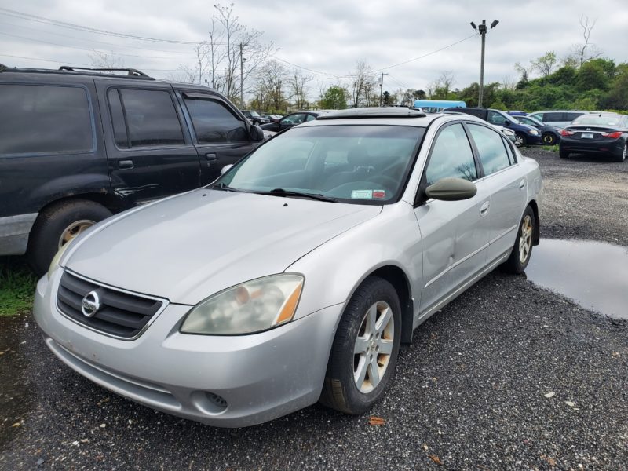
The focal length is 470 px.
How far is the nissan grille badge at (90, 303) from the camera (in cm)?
200.5
